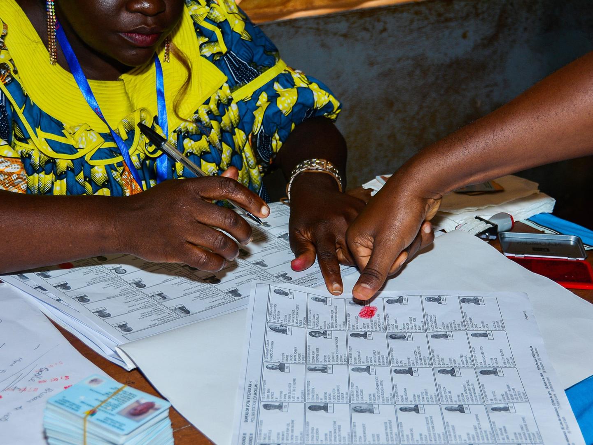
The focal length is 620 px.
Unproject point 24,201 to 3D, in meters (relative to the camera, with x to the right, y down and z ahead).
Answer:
(-0.44, -0.03, 1.03)

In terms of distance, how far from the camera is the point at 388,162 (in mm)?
2840

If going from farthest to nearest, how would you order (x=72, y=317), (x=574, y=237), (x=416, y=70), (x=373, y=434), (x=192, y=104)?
(x=416, y=70) → (x=192, y=104) → (x=574, y=237) → (x=72, y=317) → (x=373, y=434)

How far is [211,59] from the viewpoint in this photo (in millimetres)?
1462

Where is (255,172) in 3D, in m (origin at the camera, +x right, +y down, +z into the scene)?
(-0.10, -0.13, 1.57)

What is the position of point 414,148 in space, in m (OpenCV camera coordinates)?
(0.55, -0.34, 2.86)

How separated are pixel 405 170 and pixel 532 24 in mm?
2259

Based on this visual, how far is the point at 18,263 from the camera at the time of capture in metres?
1.03

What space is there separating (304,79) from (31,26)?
0.62 metres

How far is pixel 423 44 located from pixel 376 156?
1.73 feet

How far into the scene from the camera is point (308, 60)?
2.45m

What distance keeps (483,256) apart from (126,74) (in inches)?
33.7

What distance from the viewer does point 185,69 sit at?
1.43m

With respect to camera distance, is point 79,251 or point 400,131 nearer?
point 79,251

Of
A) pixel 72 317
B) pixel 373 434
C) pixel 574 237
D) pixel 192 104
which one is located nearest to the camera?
pixel 373 434

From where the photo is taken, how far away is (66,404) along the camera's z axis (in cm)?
66

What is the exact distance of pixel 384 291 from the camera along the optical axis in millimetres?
981

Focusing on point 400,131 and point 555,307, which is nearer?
point 555,307

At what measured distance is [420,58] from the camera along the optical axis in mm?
2686

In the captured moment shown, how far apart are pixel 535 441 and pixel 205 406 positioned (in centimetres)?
38

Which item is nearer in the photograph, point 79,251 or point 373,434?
point 373,434

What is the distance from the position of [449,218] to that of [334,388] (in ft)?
1.89

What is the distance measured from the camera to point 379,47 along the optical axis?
258 cm
